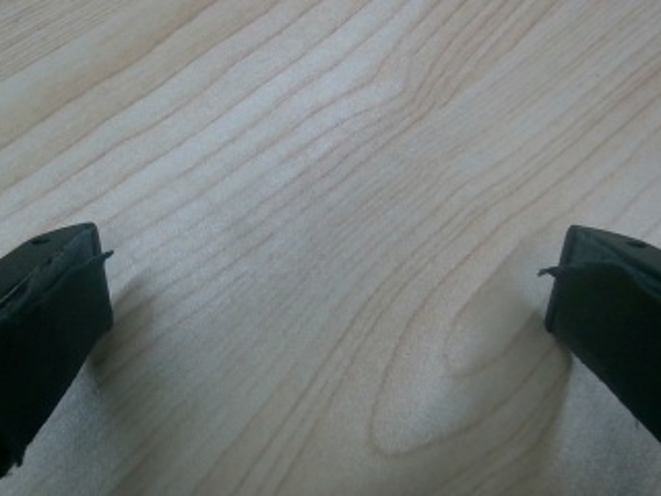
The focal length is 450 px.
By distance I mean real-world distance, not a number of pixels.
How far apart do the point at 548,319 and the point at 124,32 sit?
0.431 ft

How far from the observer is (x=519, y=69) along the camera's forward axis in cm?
12.9

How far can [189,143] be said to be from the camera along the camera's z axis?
0.110 m

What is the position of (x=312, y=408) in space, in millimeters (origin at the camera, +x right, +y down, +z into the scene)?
(-4, 33, 91)

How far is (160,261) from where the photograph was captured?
0.099 meters

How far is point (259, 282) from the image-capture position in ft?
0.326

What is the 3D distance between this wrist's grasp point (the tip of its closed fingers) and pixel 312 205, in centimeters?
1.4

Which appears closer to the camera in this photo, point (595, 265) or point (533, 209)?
point (595, 265)

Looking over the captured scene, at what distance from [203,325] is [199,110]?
0.056m

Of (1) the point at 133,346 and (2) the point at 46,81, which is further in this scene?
(2) the point at 46,81

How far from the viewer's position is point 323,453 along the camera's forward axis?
0.088 metres

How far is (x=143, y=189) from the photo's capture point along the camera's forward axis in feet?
0.343

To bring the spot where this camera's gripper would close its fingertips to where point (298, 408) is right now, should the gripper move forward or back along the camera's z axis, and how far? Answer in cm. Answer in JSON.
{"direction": "back", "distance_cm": 2.1}

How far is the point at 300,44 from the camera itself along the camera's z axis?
4.93 inches

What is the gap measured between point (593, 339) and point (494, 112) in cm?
6.7

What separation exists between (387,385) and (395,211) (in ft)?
0.132

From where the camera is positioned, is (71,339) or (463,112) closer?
(71,339)

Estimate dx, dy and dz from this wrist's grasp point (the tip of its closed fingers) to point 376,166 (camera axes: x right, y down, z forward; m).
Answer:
(0.011, -0.022, 0.001)

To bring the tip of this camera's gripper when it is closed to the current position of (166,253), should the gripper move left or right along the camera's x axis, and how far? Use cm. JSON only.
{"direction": "left", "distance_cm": 3.8}

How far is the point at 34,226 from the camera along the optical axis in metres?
0.099

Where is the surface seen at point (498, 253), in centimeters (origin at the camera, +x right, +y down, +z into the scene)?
(3.9, 0.1, 10.8)

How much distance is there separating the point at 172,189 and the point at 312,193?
1.33 inches

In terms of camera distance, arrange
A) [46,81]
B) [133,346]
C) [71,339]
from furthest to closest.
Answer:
[46,81]
[133,346]
[71,339]

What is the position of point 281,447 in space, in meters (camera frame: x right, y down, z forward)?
(-0.010, 0.039, 0.088)

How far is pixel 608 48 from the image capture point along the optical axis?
0.135 meters

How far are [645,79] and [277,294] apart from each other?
0.391ft

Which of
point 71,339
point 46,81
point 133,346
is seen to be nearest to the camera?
point 71,339
